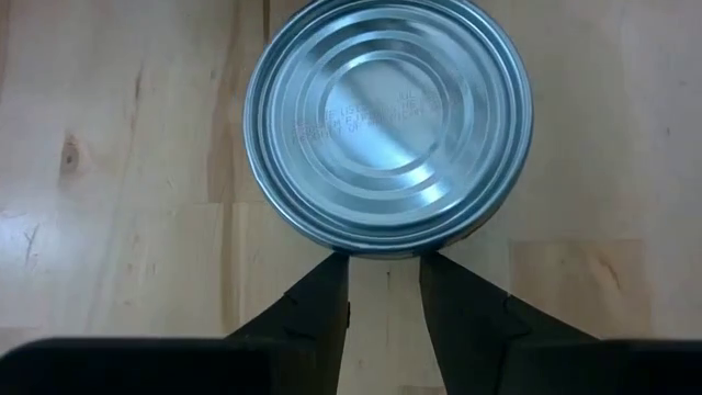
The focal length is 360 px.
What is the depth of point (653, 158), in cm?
12.0
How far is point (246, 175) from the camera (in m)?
0.14
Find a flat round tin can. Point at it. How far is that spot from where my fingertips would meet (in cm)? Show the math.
Where the fingertips would meet: pixel (387, 263), depth ≈ 11.0 cm
Flat round tin can: pixel (386, 121), depth ≈ 9.8 cm
Ahead = object depth - fingertip depth = 9.8 - 11.0 = -1.2 cm
Right of the fingertips ≈ -0.1 cm
Down from the fingertips ≈ -4.1 cm
Total distance = √(ahead² + right² + down²) = √((-1.2)² + (-0.1)² + (-4.1)²) = 4.3 cm
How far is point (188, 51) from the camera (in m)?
0.15
